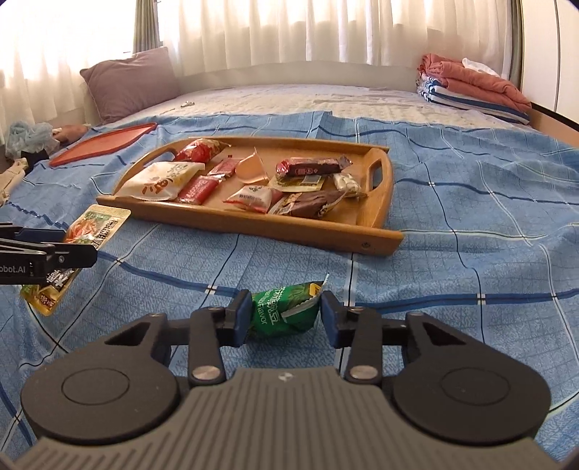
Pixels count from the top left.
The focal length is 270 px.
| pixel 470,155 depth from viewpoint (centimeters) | 44.9 |
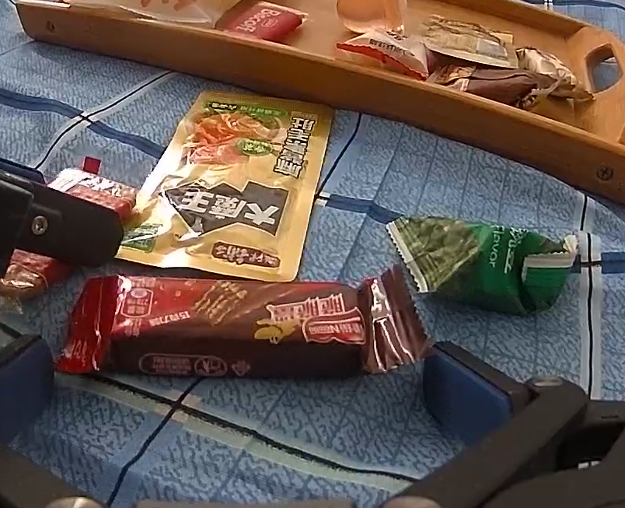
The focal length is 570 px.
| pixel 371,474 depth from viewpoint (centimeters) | 13.0 |
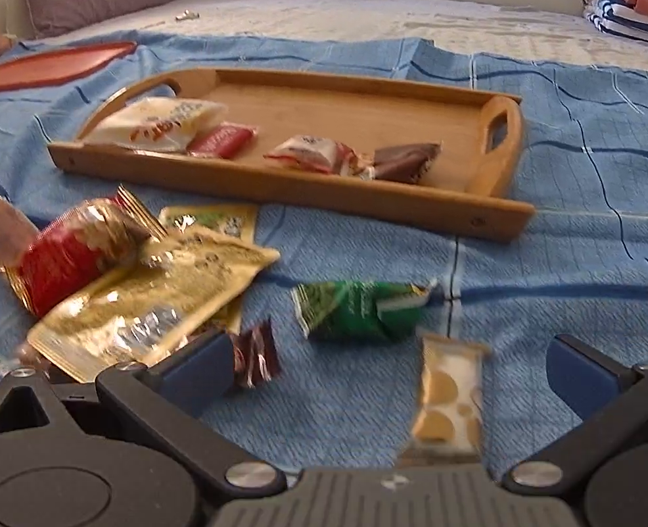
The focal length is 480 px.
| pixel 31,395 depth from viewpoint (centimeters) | 7.8 |
